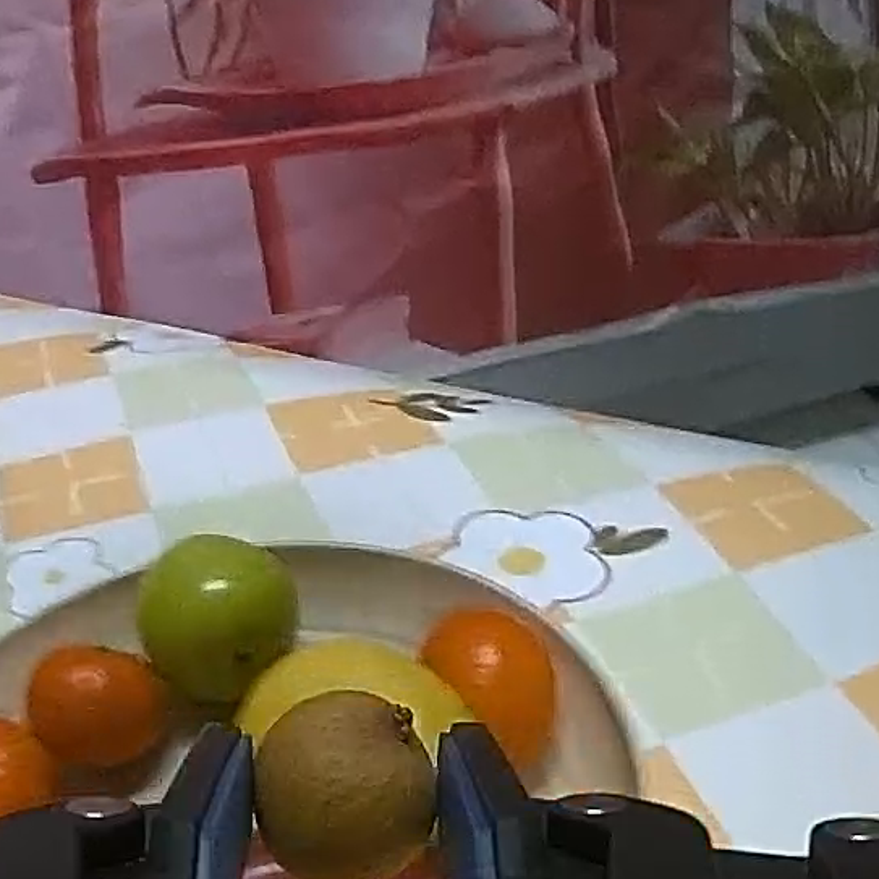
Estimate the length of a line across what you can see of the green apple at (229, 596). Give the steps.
Actual size ≈ 4.5 cm
Edge pixels: (156, 669), (272, 554)
Apparent size = √((272 − 156)² + (669 − 554)²) = 163 px
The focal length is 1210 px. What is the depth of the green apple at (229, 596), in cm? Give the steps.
Distance = focal length × actual size / apparent size = 1210 × 4.5 / 163 = 33.4 cm
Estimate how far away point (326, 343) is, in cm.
101.1
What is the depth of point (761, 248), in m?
1.06
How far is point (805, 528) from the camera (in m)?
0.38
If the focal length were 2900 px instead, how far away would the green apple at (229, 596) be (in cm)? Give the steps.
Distance = focal length × actual size / apparent size = 2900 × 4.5 / 163 = 80.1 cm
